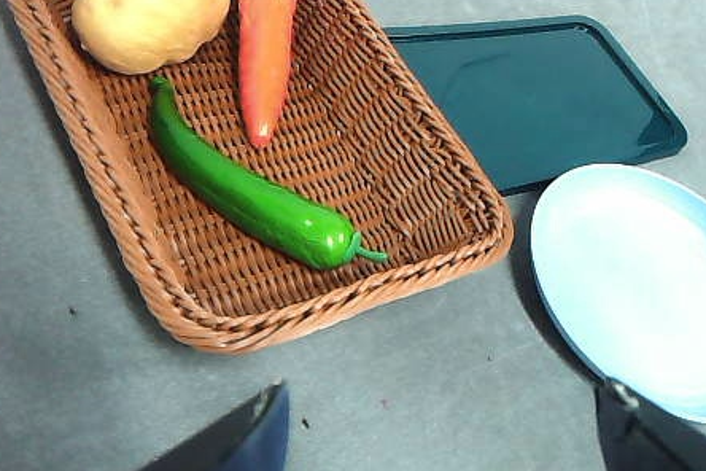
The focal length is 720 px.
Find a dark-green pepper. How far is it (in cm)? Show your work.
Position in the image: (304, 229)
Edges: (151, 114), (345, 263)
Apparent span = √((345 − 151)² + (263 − 114)²) = 245 px
Physical span ≈ 13.7 cm
Distance = focal length × physical span ÷ apparent span = 720 × 13.7 ÷ 245 = 40.3 cm
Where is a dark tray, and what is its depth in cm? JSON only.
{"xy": [546, 97], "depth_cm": 57.7}
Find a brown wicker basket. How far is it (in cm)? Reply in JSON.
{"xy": [364, 145], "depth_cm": 44.5}
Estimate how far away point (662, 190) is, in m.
0.537
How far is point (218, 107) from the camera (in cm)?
43.4
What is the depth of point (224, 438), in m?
0.105
